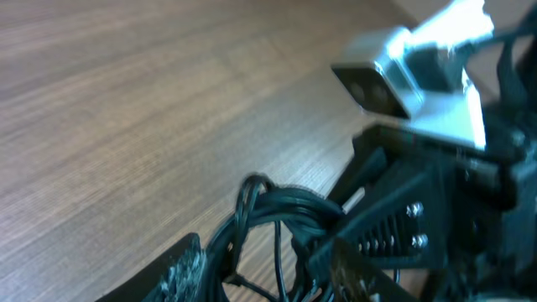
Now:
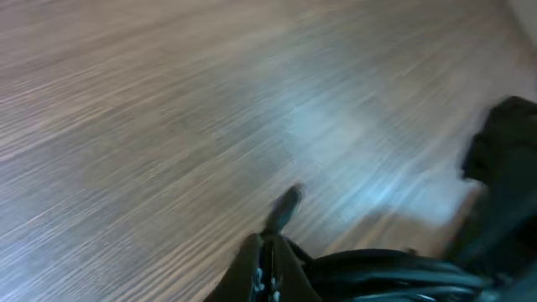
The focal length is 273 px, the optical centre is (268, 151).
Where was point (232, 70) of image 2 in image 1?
[203, 147]
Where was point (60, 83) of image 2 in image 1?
[67, 179]
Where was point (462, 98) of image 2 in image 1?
hidden
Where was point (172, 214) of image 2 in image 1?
hidden
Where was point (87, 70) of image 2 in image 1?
[88, 166]
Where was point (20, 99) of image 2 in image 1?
[37, 196]
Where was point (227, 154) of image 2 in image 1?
[204, 217]
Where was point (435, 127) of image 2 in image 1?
hidden
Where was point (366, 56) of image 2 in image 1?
[319, 117]
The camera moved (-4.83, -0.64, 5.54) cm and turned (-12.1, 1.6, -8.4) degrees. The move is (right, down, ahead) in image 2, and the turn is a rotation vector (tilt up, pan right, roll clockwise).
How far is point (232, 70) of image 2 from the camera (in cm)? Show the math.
Same point in image 1: (203, 147)
Lens distortion: small
Corrected for the turn = (203, 147) rotated by (12.1, -1.6, 8.4) degrees = (198, 78)
Disparity in x = 198 - 232 = -34 px
Pixels from centre = 198 - 268 = -70 px
Depth = (focal length × move right - pixels from centre × move ahead) / disparity = (273 × (-4.83) - (-70) × 5.54) / (-34) = (-1318.59 - (-387.8)) / (-34) = -930.79 / (-34) = 27.4 cm
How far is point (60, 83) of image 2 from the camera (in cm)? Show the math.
Same point in image 1: (67, 179)
Lens distortion: small
Corrected for the turn = (67, 179) rotated by (12.1, -1.6, 8.4) degrees = (55, 90)
Disparity in y = 90 - 83 = 7 px, too small to triangulate
Depth ≈ 21.4 cm
